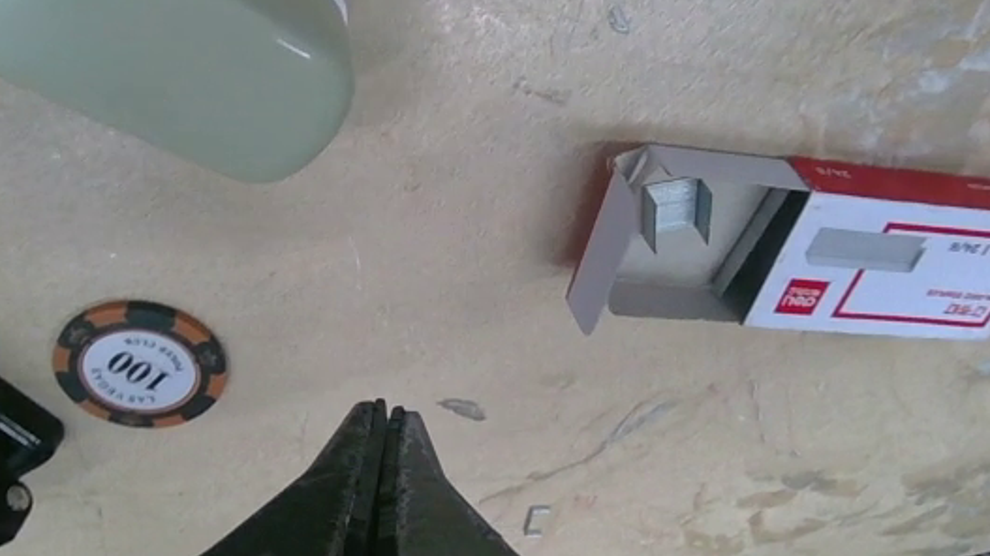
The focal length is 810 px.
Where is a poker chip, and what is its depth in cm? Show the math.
Location: (139, 357)
Edges: (53, 364), (226, 364)
Span in the image = 226 − 53 = 173 px
True span ≈ 4.0 cm
Distance from the camera = focal length × true span ÷ span in the image = 810 × 4.0 ÷ 173 = 18.7 cm
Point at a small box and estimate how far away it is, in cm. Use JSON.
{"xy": [819, 245], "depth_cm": 17.3}
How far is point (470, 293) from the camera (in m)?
0.191
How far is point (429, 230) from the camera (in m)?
0.179
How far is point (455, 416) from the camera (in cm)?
21.8
